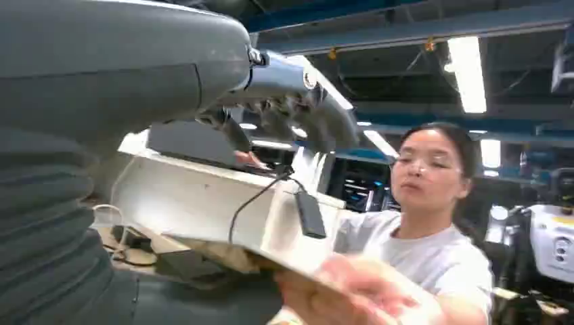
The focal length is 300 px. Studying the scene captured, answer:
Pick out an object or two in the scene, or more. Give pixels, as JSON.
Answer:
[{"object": "card", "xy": [224, 247]}]

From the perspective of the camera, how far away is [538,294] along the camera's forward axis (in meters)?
1.445

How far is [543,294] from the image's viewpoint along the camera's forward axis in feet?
4.702
